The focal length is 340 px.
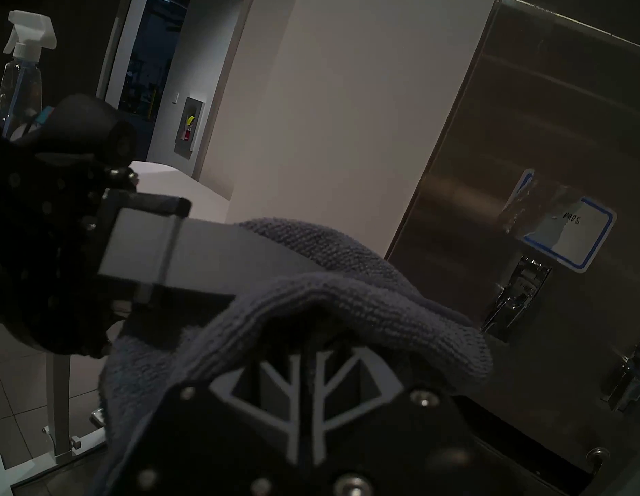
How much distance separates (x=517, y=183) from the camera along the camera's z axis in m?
0.281

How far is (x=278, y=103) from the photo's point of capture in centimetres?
48.1

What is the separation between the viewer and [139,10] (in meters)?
1.347

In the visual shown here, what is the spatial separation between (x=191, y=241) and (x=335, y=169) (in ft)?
1.165

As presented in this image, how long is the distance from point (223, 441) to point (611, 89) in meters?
0.354

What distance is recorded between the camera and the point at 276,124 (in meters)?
0.485

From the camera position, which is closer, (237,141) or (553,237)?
(553,237)

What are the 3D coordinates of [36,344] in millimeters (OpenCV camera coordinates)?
(-99, 34, 100)

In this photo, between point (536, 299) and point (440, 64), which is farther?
point (440, 64)

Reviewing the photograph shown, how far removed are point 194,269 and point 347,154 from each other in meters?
0.358

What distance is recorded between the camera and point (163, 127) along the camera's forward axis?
141.65 inches

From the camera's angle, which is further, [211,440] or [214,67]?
[214,67]

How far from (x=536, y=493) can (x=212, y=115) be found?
3.443 feet

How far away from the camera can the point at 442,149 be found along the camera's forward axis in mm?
313

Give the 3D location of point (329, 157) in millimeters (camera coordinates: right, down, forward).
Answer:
(14, -121, 441)

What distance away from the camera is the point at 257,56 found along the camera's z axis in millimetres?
821

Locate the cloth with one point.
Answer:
(346, 304)

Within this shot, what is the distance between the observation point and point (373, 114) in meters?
0.403
